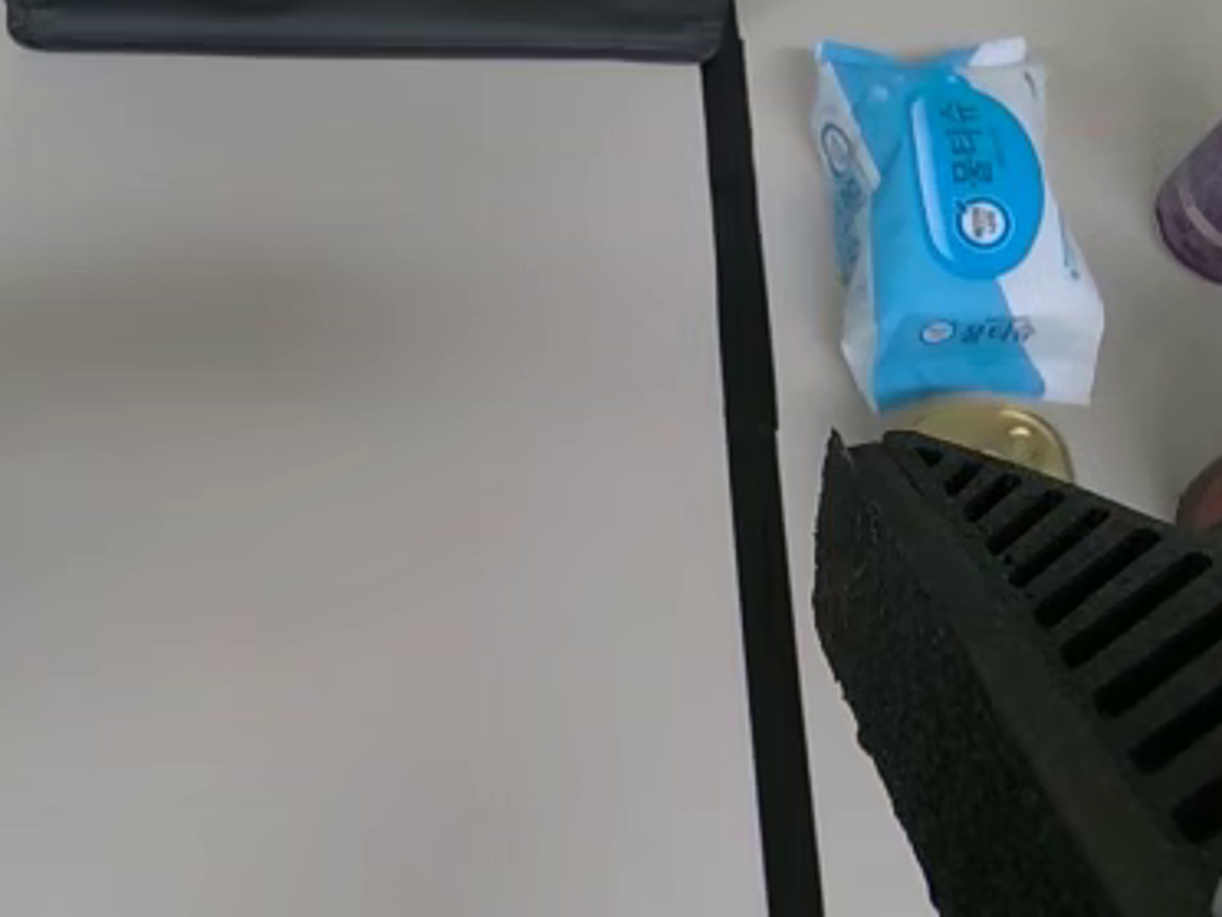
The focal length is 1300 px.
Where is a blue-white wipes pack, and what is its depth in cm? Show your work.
Location: (973, 300)
Edge pixels: (834, 239), (1056, 209)
Apparent size = √((1056 - 834)² + (239 - 209)²) = 224 px
Actual size ≈ 7.7 cm
Depth = focal length · actual size / apparent size = 1300 · 7.7 / 224 = 44.7 cm
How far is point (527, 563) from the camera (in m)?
0.451
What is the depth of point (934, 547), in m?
0.095
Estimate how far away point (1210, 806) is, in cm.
7.1
